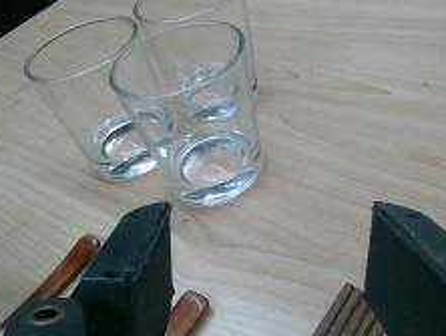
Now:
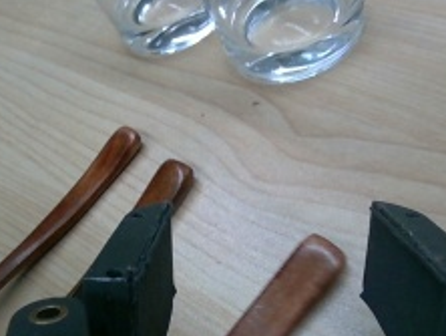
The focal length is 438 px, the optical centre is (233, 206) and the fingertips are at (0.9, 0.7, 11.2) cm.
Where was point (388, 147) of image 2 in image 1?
[270, 256]
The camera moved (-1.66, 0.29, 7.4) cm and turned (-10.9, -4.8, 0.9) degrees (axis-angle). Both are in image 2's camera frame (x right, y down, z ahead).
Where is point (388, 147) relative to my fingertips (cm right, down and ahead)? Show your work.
Same point in image 1: (270, 256)
Lens distortion: small
Without the rotation = (270, 256) rotated by (10.9, 4.8, -0.9) degrees = (307, 172)
Parallax in x = 307 - 388 = -81 px
Pixels from centre = 307 - 233 = 74 px
Depth = (focal length * move right - pixels from centre * move ahead) / parallax = (438 * (-1.66) - 74 * 7.4) / (-81) = (-727.08 - 547.6) / (-81) = -1274.68 / (-81) = 15.7 cm
Right of the camera = (x - centre x) * depth / focal length = (388 - 233) * 15.7 / 438 = 5.6 cm
Down from the camera = (y - centre y) * depth / focal length = (147 - 206) * 15.7 / 438 = -2.1 cm
From the fingertips = (right, down, depth) - fingertips = (5.6, -2.1, 15.7) - (0.9, 0.7, 11.2) = (4.7, -2.8, 4.5) cm
Would closing now pinch that exact spot? no
